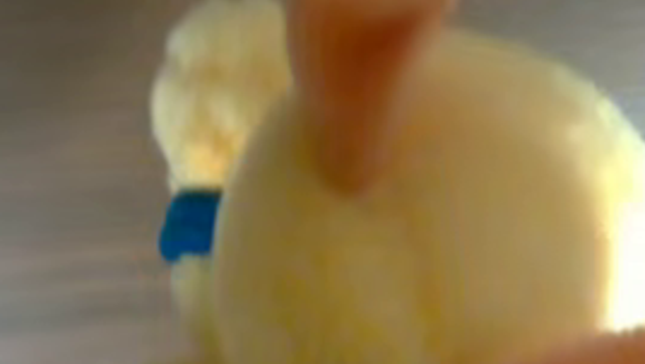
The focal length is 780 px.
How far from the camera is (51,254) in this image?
0.192 m

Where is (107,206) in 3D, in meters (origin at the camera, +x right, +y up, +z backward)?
(-0.048, -0.005, -0.188)

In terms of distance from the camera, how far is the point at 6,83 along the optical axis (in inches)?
6.91

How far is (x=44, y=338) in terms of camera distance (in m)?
0.200

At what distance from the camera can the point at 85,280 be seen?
0.640 feet

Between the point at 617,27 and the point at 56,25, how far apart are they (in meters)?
0.127

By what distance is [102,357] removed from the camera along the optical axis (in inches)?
8.02

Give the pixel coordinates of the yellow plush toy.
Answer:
(465, 242)

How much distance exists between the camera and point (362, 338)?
72 mm

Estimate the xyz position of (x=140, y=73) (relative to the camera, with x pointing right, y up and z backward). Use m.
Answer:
(-0.039, 0.024, -0.177)

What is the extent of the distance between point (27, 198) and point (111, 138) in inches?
0.90

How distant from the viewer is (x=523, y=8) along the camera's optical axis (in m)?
0.177

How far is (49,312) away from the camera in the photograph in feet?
0.647
